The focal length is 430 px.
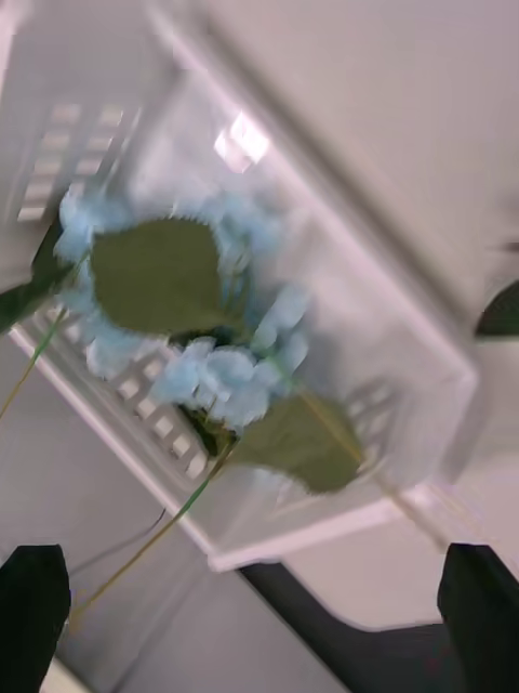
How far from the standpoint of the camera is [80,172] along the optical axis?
1.172ft

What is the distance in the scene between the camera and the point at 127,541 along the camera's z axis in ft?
5.77

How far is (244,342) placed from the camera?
314 mm

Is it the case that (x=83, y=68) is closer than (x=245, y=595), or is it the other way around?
(x=83, y=68)

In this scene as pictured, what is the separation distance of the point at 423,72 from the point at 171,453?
357 mm

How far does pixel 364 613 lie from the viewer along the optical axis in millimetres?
513

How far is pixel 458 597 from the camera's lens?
0.310 ft

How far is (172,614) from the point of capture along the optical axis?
1688 mm

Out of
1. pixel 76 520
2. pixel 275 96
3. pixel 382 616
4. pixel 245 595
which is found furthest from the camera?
pixel 245 595

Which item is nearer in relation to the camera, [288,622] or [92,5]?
[92,5]

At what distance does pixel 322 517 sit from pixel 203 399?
11.8 cm

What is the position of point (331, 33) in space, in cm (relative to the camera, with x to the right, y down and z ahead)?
(4.7, -19.9, 26.6)

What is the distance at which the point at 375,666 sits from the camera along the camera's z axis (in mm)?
1902

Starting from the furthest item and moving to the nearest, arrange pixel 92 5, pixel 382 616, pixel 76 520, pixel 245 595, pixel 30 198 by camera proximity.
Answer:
pixel 245 595
pixel 76 520
pixel 382 616
pixel 30 198
pixel 92 5

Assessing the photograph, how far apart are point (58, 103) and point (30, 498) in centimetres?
173.4

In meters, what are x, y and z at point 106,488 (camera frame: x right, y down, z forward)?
(-0.663, 0.626, 1.859)

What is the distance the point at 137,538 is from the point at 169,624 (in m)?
0.35

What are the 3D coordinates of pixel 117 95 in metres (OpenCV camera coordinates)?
(-0.105, -0.189, 0.317)

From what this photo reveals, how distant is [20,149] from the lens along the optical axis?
0.30 m

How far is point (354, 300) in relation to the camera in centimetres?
32.8

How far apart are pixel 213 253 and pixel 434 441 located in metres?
0.19

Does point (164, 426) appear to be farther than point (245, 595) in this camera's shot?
No

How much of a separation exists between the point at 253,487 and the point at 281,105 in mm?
343
